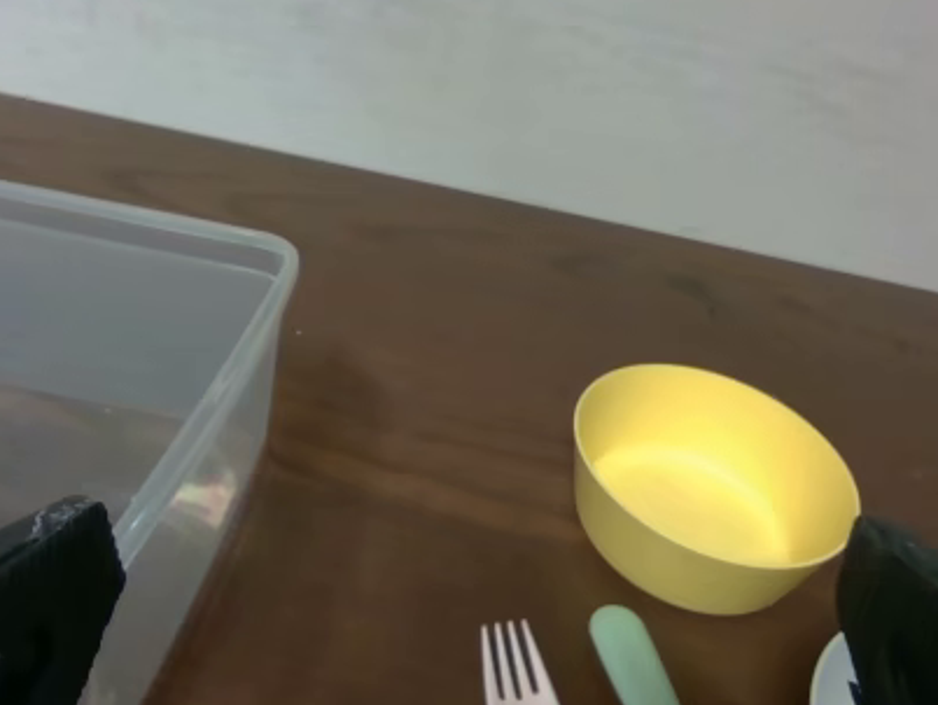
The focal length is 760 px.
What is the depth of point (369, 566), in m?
0.299
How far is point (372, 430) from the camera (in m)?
0.365
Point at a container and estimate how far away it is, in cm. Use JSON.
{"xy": [719, 507], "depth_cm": 35.5}
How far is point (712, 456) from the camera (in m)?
0.373
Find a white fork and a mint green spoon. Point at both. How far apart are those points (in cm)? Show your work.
White fork: at (507, 680), depth ~ 26.2 cm
Mint green spoon: at (617, 626), depth ~ 28.3 cm
Difference in the image plane ~ 4.3 cm
Depth difference = 28.3 - 26.2 = 2.1 cm
Total distance = sqrt(difference in the image plane**2 + depth difference**2) = sqrt(4.3**2 + 2.1**2) = 4.8 cm
